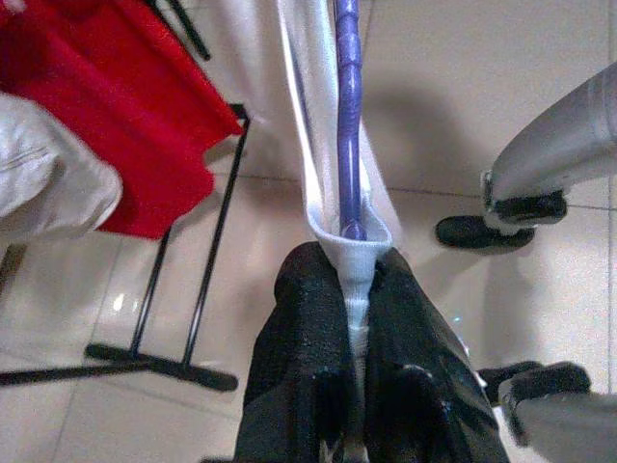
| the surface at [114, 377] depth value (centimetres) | 92.7 |
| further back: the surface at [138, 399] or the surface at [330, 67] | surface at [138, 399] |
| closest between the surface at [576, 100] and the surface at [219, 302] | surface at [576, 100] |
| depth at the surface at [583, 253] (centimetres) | 75.6 |
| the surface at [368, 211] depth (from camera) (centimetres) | 7.7 |
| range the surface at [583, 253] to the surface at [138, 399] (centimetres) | 100.0 |
